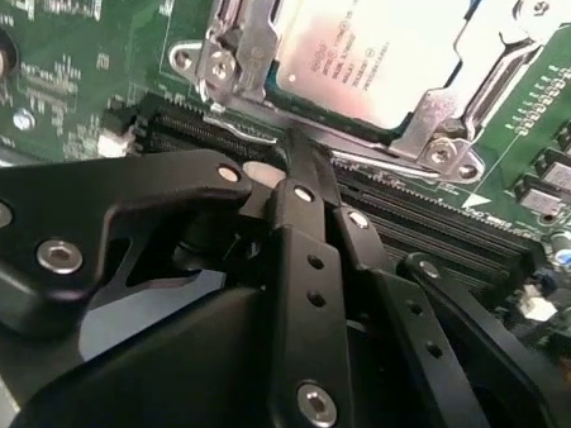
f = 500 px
In camera coordinates, point (317,305) has a depth of 8.5 cm.
From the lens, point (332,70) is about 13.8 cm away.
The range from the camera to point (129,290) is 10.1 cm.
Point (389,81) is at a depth of 13.7 cm.
The camera sees point (495,305) at a depth of 18.0 cm.
